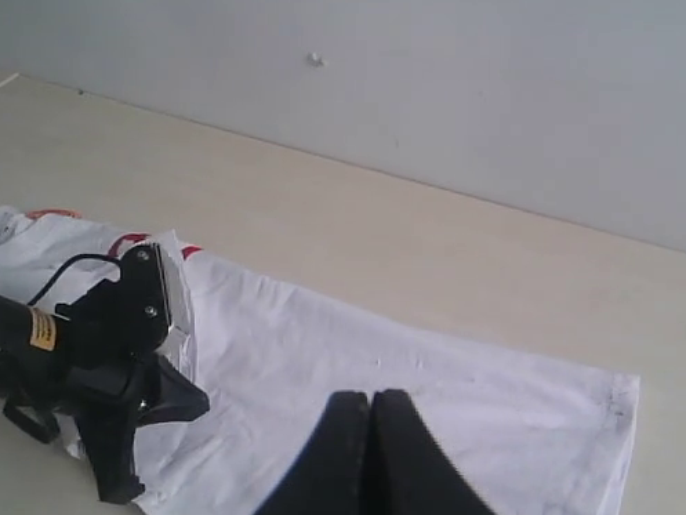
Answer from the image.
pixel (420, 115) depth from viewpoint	0.66 meters
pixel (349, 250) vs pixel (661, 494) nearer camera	Pixel (661, 494)
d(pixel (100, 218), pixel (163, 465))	0.32 meters
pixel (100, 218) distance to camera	0.75 meters
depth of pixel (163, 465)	0.53 meters
